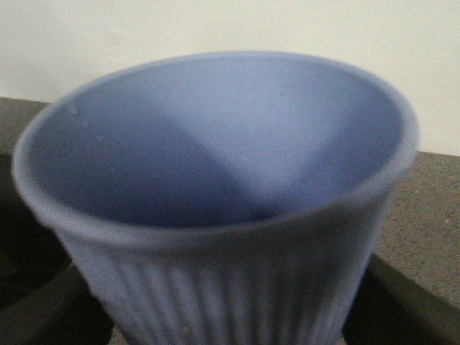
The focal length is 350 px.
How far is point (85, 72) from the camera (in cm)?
40.6
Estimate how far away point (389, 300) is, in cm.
7.8
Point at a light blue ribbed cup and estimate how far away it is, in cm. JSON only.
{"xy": [215, 144], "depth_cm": 12.3}
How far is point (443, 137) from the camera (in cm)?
38.1
